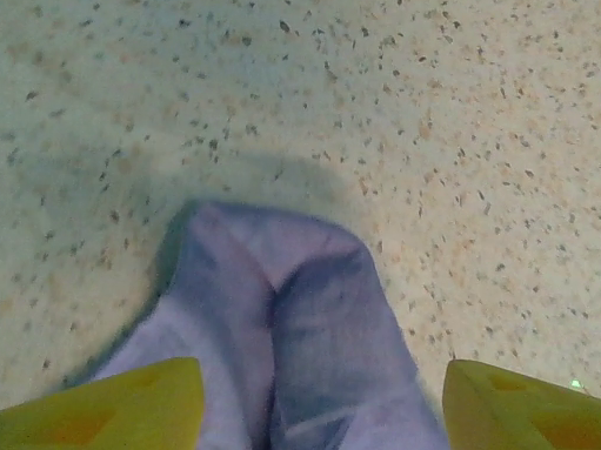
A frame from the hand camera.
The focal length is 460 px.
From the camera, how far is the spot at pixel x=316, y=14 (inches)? 5.6 in
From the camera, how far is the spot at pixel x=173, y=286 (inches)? 5.1 in
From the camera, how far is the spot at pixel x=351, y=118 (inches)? 5.9 in
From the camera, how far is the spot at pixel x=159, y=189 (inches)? 5.0 in
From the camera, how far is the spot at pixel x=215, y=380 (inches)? 5.4 in
